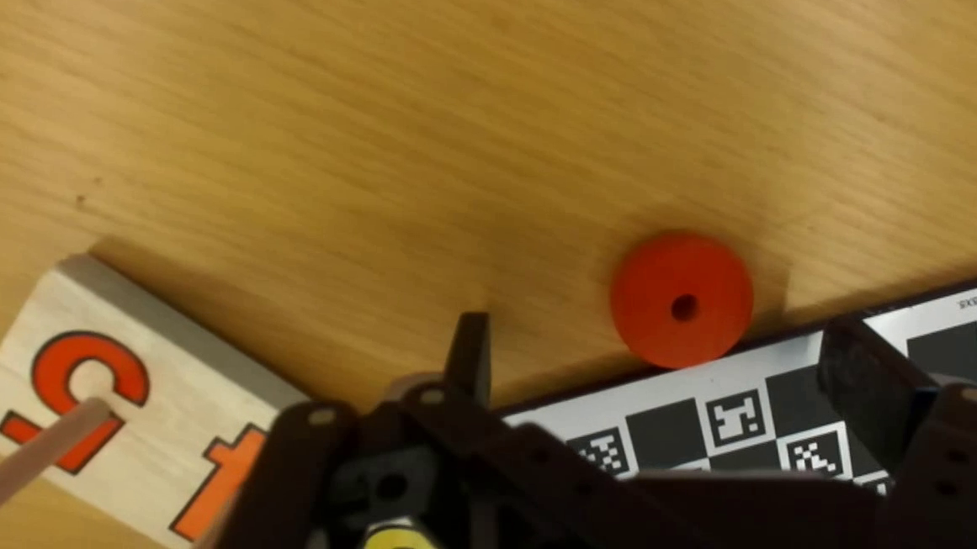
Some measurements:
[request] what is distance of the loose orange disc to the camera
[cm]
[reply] Approximately 15.5 centimetres
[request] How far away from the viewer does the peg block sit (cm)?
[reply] Approximately 14.9 centimetres
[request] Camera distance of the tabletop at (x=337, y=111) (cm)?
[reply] Approximately 14.5 centimetres
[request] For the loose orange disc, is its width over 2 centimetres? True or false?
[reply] True
